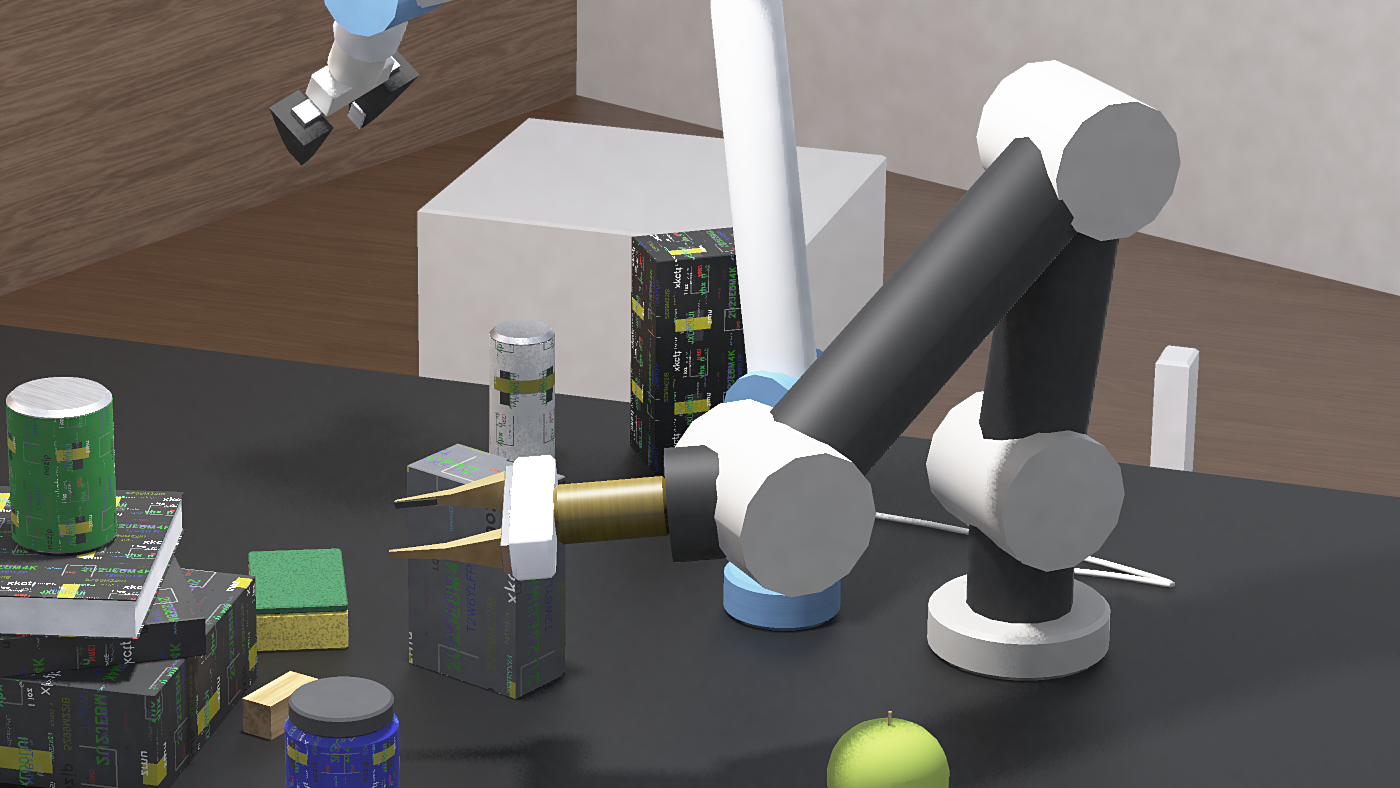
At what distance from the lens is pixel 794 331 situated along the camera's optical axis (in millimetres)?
3311

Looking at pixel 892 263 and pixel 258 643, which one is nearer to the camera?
pixel 258 643

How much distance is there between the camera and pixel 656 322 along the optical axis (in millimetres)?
3620

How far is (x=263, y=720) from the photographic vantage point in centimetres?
317.9

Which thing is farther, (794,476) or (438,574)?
(438,574)

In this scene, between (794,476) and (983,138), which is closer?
(794,476)

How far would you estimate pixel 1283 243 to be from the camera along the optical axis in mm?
6456

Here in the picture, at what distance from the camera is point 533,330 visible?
3.60 m

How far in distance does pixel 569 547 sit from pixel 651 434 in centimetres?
18.0

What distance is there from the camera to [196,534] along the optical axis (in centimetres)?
353.6

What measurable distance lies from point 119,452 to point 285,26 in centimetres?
299.5

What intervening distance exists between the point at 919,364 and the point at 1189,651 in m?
0.40

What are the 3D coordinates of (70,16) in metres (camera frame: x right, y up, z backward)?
(-0.885, 0.531, -6.268)

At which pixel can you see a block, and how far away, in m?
(271,705), 3.172 m

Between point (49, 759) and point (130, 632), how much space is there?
110 millimetres

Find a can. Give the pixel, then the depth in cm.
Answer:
(522, 389), 359.0 cm

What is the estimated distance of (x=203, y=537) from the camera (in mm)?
3530

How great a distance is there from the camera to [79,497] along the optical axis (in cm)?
311.3

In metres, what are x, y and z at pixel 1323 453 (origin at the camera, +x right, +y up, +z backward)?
(0.808, -0.077, -5.776)
